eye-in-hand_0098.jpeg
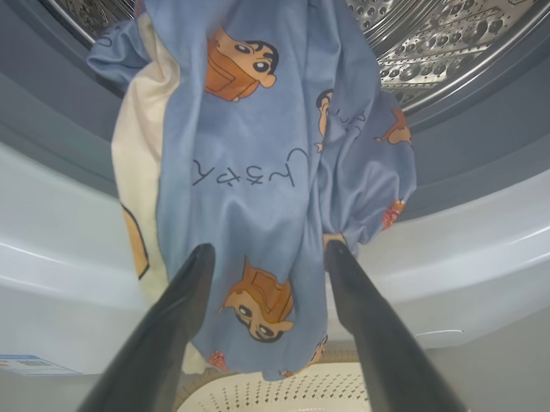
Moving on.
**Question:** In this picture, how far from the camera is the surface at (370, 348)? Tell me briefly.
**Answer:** The depth of the surface at (370, 348) is 65 millimetres.

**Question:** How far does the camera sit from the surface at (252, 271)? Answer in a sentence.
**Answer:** Along the camera's viewing axis, the surface at (252, 271) is 128 millimetres out.

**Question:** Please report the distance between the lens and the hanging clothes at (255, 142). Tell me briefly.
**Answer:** The hanging clothes at (255, 142) sit 124 millimetres from the camera.

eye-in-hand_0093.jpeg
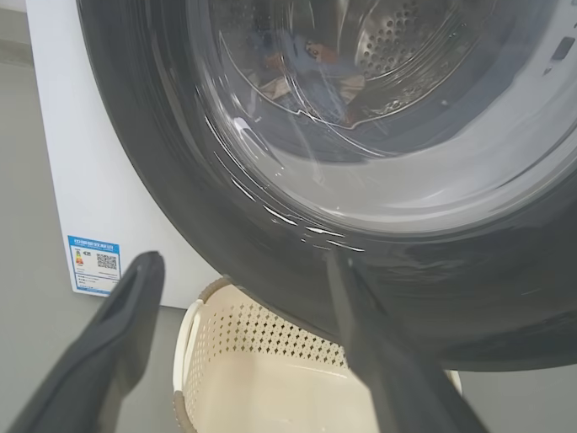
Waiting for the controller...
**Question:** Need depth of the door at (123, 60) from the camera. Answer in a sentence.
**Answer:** From the lens, the door at (123, 60) is about 331 millimetres away.

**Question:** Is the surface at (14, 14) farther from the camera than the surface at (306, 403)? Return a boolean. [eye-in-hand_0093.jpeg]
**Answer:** True

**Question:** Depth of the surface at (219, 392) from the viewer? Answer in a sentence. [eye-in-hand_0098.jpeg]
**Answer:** The estimated depth of the surface at (219, 392) from the camera is 284 millimetres.

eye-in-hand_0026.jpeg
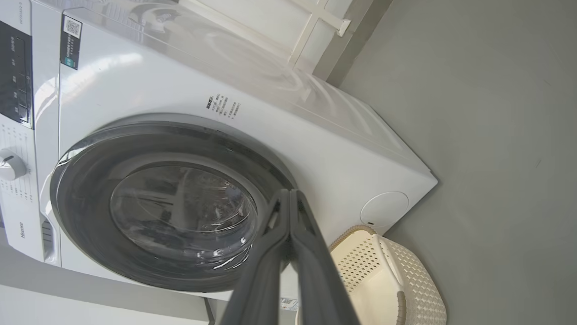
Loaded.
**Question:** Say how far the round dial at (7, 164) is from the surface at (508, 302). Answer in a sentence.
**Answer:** In the real scene, the round dial at (7, 164) and the surface at (508, 302) are separated by 803 millimetres, point to point.

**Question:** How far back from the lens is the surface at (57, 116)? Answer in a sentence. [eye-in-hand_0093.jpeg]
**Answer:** The surface at (57, 116) lies at roughly 395 millimetres from the camera.

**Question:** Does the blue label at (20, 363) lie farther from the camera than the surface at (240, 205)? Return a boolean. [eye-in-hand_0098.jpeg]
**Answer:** True

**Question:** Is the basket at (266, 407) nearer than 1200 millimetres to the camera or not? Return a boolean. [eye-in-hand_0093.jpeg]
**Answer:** True

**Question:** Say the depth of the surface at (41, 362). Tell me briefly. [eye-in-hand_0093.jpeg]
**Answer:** The surface at (41, 362) is at a depth of 499 millimetres.

